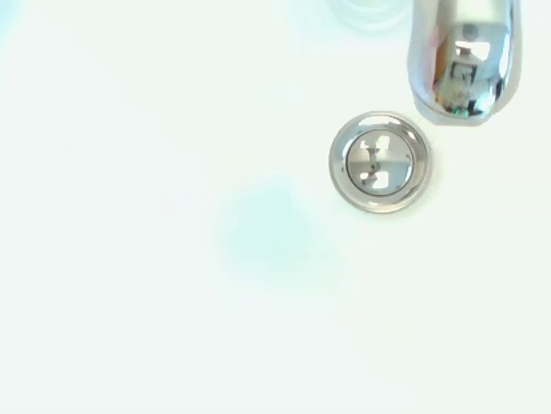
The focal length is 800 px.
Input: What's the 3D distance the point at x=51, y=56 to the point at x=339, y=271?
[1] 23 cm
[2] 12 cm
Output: 1
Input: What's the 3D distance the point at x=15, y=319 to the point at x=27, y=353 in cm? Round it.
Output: 2 cm
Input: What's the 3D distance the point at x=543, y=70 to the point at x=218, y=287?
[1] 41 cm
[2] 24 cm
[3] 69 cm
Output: 2
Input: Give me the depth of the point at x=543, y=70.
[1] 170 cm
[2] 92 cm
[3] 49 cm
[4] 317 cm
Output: 3
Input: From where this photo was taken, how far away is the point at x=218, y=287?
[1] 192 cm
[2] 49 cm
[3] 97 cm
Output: 2
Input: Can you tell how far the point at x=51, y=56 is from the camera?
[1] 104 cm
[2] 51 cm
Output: 2
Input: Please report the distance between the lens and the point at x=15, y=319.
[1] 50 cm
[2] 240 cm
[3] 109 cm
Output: 1
